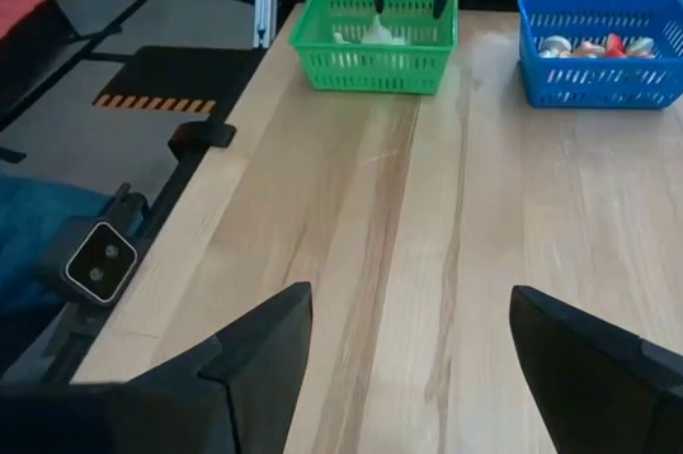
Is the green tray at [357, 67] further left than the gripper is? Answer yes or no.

Yes.

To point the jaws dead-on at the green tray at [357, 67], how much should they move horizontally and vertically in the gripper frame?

Left: 1.1 in, then up: 2.5 in.

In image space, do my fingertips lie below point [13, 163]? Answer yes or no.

Yes.

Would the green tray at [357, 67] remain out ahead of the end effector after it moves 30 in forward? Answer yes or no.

No.

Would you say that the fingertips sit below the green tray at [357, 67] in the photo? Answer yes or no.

Yes.

